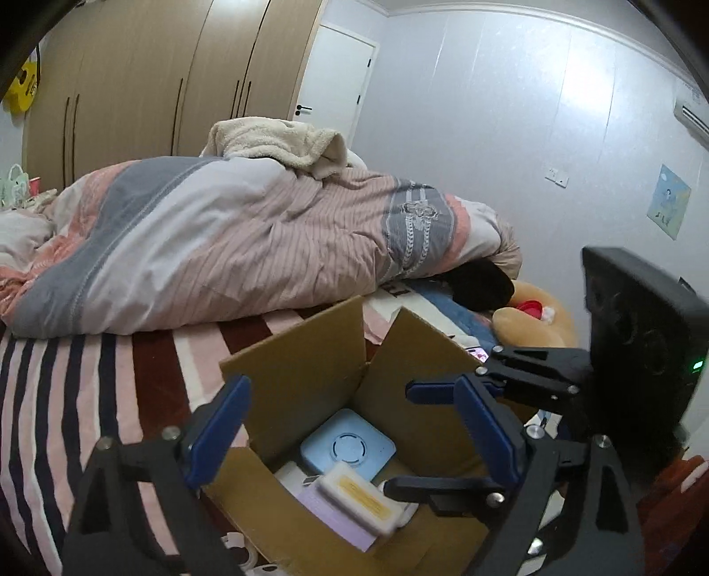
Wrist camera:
<question>Which object, pixel (326, 316) or the bunched pink-and-grey quilt @ (230, 248), has more distance to the camera?</question>
<answer>the bunched pink-and-grey quilt @ (230, 248)</answer>
<question>How far from the camera would you say the flat purple box @ (336, 518) is? Use cm.</question>
<answer>18.6 cm</answer>
<question>Is the plush toy @ (532, 319) more than 100 cm from where the picture was taken?</question>
<answer>nope</answer>
<question>Tell me: the open cardboard box @ (310, 376) or pixel (294, 266), which is nearer the camera?</question>
<answer>the open cardboard box @ (310, 376)</answer>
<question>Give the depth of pixel (541, 280) relative to the camera. Use cm.</question>
<answer>160.7 cm</answer>
<question>Camera distance of pixel (449, 109)? Use cm.</question>
<answer>177.1 cm</answer>
<question>Please identify which of pixel (339, 160) and pixel (192, 258) is nearest the camera.</question>
<answer>pixel (192, 258)</answer>
<question>Depth estimate for pixel (533, 275), please. Use cm.</question>
<answer>165.2 cm</answer>
